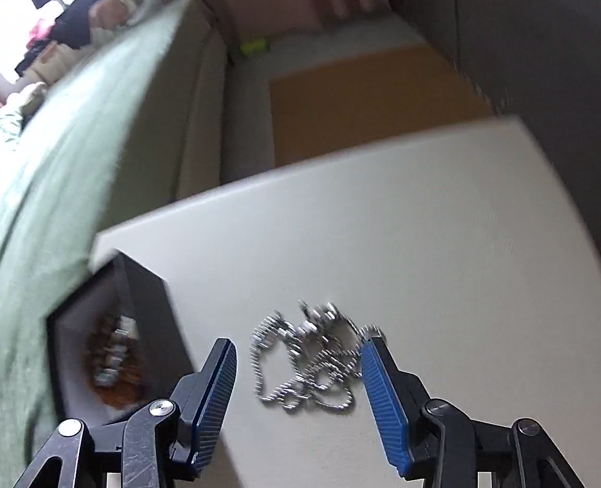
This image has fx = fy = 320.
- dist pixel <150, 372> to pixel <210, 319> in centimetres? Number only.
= 7.2
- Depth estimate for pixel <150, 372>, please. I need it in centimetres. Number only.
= 14.5
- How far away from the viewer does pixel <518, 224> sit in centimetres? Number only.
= 17.6
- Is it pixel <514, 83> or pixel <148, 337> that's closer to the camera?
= pixel <148, 337>
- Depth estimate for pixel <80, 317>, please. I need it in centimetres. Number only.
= 21.1
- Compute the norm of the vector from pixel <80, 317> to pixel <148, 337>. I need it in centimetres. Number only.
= 10.2
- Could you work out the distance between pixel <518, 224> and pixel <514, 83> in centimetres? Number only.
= 69.4
